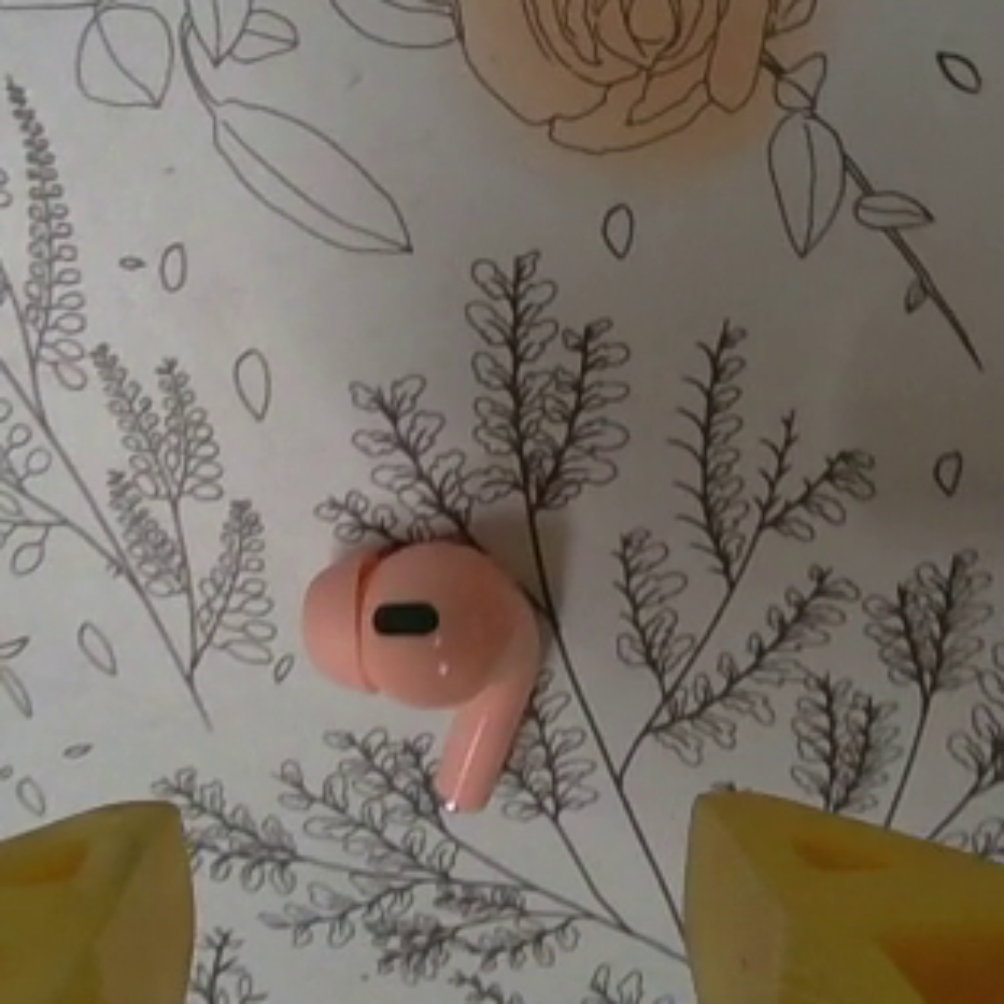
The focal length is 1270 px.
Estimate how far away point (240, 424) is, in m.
0.122
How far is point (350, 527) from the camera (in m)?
0.124
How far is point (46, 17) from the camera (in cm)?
10.9
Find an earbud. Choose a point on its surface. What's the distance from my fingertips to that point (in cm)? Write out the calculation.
Where the fingertips would meet: at (438, 853), depth ≈ 9.3 cm
Earbud: at (424, 624), depth ≈ 11.1 cm
Ahead = object depth - fingertip depth = 11.1 - 9.3 = 1.8 cm
Right of the fingertips ≈ -0.1 cm
Down from the fingertips ≈ -1.4 cm
Straight-line distance = √(ahead² + right² + down²) = √(1.8² + (-0.1)² + (-1.4)²) = 2.3 cm
